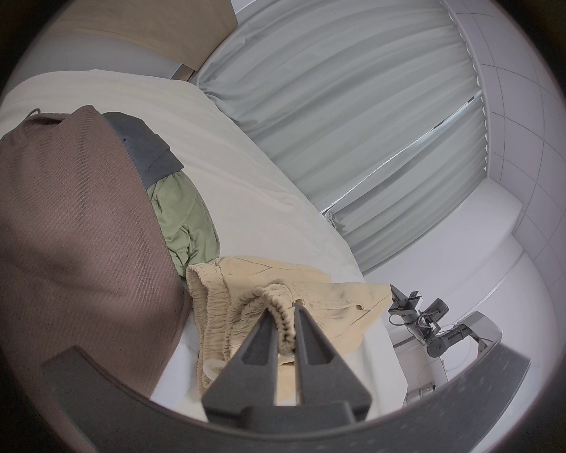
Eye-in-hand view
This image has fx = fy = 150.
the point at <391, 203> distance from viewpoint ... 133.2 centimeters
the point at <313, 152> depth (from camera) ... 103.6 centimeters
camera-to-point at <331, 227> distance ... 132.6 centimeters
